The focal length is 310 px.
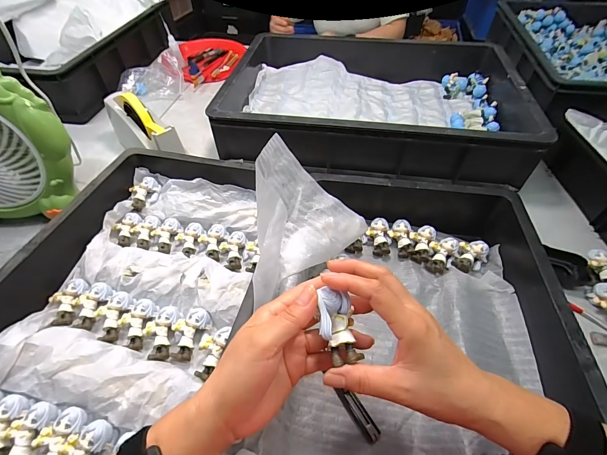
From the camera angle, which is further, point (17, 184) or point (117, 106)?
point (117, 106)

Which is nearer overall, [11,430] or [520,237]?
[11,430]

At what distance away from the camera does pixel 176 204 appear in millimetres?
497

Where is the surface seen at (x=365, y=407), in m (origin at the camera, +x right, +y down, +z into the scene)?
(0.070, 0.201, 0.348)

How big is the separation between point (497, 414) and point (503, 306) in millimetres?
230

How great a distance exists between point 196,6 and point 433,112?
6.655 ft

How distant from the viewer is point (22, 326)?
35.9 cm

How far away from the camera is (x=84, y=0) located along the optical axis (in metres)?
0.94

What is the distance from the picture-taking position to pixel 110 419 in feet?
1.05

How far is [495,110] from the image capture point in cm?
64.4

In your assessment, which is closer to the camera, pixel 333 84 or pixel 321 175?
pixel 321 175

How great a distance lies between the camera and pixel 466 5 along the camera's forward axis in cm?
183.2

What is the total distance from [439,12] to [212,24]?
1444 millimetres

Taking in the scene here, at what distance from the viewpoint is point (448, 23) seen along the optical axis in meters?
1.86

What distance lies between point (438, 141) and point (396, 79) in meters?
0.38

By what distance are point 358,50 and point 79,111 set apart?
0.69 m

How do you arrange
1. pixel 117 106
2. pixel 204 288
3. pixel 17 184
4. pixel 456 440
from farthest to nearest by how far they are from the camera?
pixel 117 106, pixel 17 184, pixel 204 288, pixel 456 440

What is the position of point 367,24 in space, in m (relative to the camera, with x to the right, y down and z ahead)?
(0.206, -0.648, 0.996)

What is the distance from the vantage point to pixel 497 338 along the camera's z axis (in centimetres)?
38.7

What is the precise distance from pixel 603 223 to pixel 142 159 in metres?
0.75

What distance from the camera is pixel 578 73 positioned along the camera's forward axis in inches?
28.26

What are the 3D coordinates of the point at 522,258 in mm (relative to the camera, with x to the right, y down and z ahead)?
(292, 41, 414)

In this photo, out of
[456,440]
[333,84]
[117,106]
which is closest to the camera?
[456,440]
